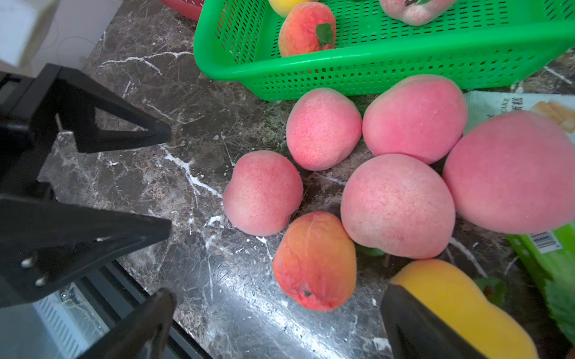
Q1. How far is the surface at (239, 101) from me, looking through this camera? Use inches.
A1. Depth: 12.9 inches.

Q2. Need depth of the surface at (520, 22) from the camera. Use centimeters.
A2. Looks like 22.9 centimeters.

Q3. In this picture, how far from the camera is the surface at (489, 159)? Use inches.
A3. The camera is 5.9 inches from the surface at (489, 159).

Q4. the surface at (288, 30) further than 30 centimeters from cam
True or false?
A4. false

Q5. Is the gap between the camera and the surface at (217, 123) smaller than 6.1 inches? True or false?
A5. false

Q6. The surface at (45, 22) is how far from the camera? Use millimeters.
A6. Close to 90 millimeters.

